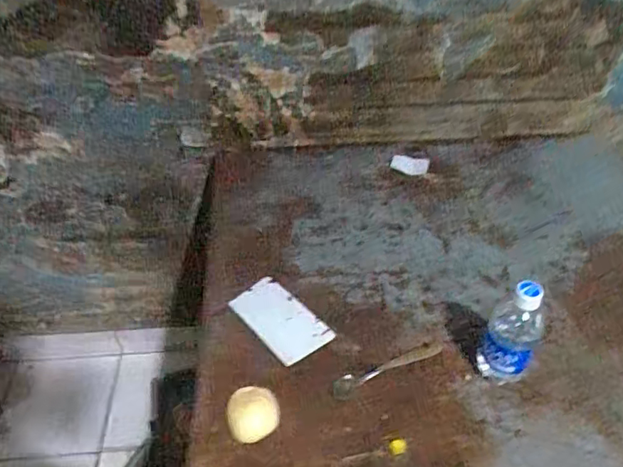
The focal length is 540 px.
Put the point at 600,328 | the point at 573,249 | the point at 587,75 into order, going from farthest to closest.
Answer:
the point at 587,75 > the point at 573,249 > the point at 600,328

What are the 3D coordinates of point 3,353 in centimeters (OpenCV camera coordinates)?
(-92.2, 35.9, 161.2)

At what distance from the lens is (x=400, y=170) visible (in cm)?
101.9

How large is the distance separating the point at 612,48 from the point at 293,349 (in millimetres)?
798

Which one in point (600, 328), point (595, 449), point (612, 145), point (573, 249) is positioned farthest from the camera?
point (612, 145)

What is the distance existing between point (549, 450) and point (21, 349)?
152.1cm

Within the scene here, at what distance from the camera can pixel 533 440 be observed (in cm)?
66.4

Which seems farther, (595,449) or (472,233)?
(472,233)

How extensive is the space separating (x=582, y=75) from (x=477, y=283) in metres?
0.488

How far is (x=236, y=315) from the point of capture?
2.584ft

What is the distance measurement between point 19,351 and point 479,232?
4.627 ft

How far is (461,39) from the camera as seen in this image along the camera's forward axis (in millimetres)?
930

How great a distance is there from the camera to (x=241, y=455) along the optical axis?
2.138 feet

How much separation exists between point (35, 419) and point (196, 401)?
0.542 meters

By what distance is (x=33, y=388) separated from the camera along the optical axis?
62.63 inches

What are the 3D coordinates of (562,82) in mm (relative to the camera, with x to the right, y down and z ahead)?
(475, -286, 1022)

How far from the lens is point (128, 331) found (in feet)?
5.420

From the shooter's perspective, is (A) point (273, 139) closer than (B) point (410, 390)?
No

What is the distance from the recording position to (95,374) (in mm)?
1623

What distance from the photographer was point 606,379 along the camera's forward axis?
718mm

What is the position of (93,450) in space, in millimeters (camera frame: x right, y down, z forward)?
(-585, 584, 1447)

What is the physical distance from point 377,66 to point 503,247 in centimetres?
38.8

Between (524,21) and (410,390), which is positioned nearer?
(410,390)
